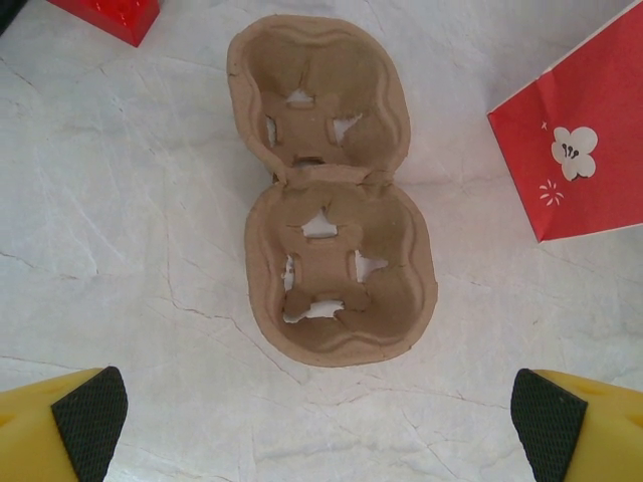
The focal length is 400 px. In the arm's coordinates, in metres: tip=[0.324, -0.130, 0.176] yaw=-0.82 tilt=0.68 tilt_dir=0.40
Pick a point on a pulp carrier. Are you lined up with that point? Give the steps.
Pulp carrier: pixel (327, 216)
Where the gripper would land if it went straight down: (248, 342)
Offset right in the image ≈ 0.047 m
Offset up in the image ≈ 0.079 m
Image right, in the arm's axes = (cos(yaw), sin(yaw)) = (cos(-0.82), sin(-0.82)) = (0.682, -0.731)
Image up, in the arm's axes = (-sin(yaw), cos(yaw)) = (0.731, 0.682)
Move = offset right × image right + offset up × image up = 0.047 × (0.682, -0.731) + 0.079 × (0.731, 0.682) = (0.090, 0.020) m
Target = tip + move = (0.324, -0.130) + (0.090, 0.020) = (0.414, -0.110) m
Distance to move = √(0.090² + 0.020²) = 0.092 m
Lined up (within 0.02 m)? 0.092 ≥ 0.02, so no
